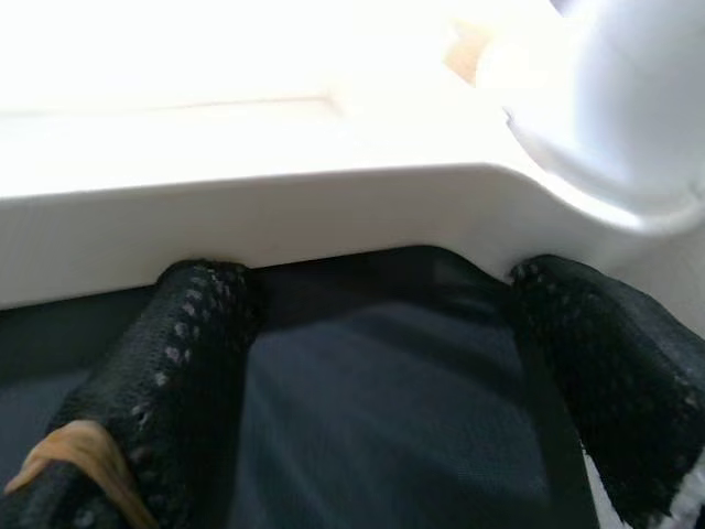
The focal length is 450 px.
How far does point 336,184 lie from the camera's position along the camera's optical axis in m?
0.074

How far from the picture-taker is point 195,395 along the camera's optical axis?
0.065m

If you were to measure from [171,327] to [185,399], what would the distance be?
0.035ft

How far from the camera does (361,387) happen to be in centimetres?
8.5

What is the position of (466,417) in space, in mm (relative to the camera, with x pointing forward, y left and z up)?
(85, -22, -31)

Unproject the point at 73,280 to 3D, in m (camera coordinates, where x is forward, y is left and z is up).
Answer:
(0.074, 0.047, -0.004)

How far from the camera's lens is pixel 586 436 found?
2.50 inches

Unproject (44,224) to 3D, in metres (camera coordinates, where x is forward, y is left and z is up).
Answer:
(0.061, 0.043, 0.004)

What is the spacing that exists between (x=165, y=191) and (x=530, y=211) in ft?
0.216

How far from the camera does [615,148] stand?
3.10 inches

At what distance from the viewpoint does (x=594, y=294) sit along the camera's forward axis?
0.076 m

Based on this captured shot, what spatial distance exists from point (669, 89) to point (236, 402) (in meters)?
0.090

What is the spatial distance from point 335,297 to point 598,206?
52 mm

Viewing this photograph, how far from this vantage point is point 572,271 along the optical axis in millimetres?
84

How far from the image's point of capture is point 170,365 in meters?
0.060

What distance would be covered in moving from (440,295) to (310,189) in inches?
1.51

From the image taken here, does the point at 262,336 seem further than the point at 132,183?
Yes

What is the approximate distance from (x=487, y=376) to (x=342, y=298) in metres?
0.033

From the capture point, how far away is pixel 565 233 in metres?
0.088

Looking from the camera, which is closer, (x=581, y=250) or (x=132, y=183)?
(x=132, y=183)
